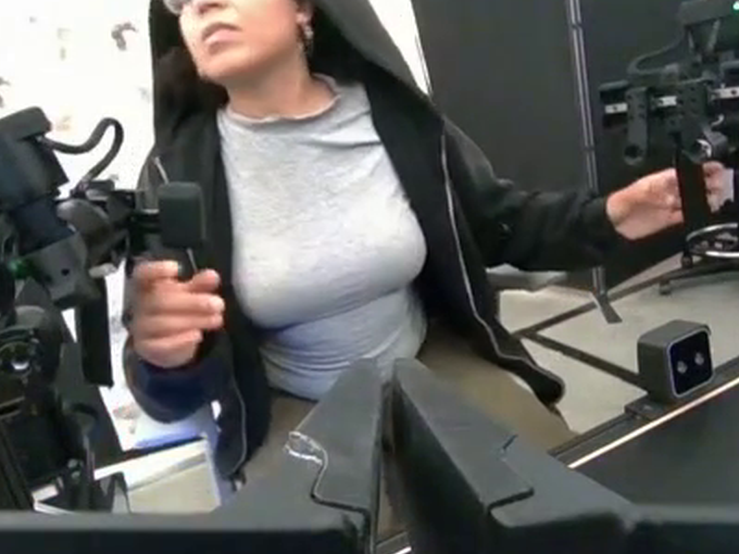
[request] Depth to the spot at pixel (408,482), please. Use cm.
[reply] 9.0
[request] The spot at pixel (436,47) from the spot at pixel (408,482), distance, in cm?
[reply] 356.8
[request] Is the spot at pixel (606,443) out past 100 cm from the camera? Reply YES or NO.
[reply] NO
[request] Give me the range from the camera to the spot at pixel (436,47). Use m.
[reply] 3.392
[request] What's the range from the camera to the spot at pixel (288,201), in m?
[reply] 0.644
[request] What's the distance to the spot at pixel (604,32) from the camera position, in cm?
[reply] 269.5
